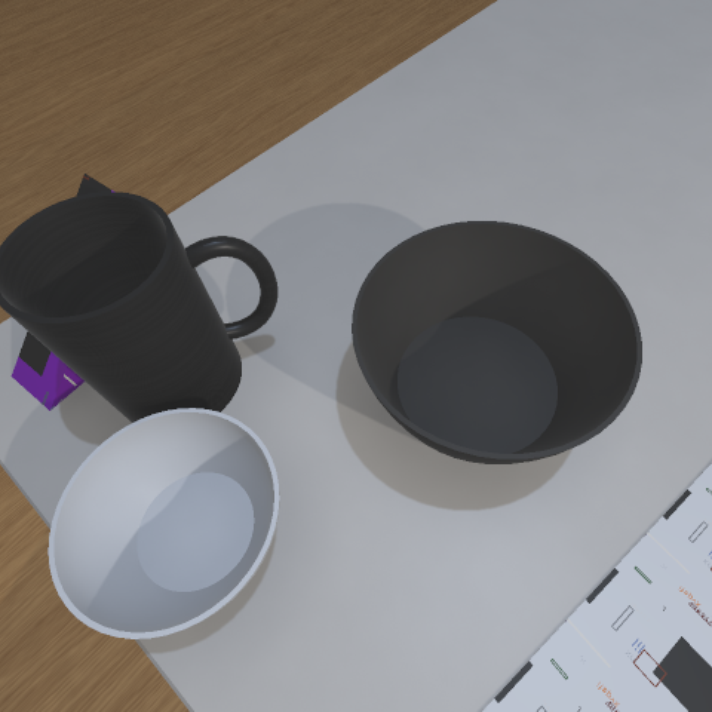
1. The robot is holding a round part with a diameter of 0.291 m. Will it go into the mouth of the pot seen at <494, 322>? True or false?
false
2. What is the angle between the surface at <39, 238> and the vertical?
approx. 0 deg
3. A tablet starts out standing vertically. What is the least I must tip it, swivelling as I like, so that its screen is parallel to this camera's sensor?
approx. 58 deg
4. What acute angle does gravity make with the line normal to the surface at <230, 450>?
approx. 61 deg
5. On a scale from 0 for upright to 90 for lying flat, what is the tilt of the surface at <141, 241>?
approx. 0 deg
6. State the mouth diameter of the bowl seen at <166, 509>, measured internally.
approx. 0.097 m
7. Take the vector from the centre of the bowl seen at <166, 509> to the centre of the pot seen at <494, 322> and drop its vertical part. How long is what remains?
approx. 0.177 m
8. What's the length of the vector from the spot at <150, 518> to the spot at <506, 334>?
approx. 0.233 m
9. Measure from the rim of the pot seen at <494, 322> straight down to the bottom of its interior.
approx. 0.063 m
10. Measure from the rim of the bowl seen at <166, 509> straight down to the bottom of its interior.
approx. 0.038 m
